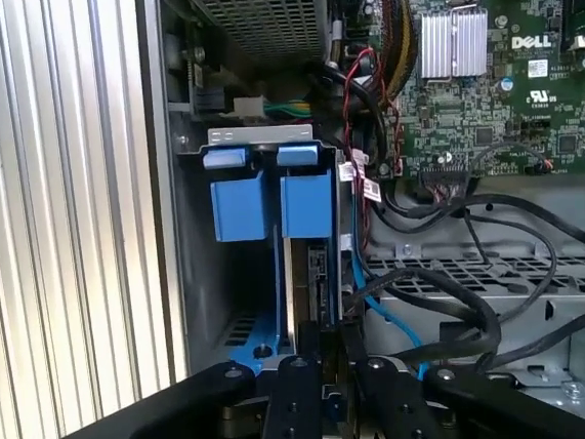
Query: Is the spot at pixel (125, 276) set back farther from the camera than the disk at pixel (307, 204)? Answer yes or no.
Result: Yes.
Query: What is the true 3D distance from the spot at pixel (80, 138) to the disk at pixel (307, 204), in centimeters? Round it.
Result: ~26 cm.
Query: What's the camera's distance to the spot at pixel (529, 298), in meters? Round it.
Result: ~0.22 m.
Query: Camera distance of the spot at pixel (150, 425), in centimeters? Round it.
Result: ~8 cm.
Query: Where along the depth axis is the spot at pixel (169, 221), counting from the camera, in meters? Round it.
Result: ~0.17 m.
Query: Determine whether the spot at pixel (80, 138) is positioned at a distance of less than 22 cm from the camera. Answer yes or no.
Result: No.
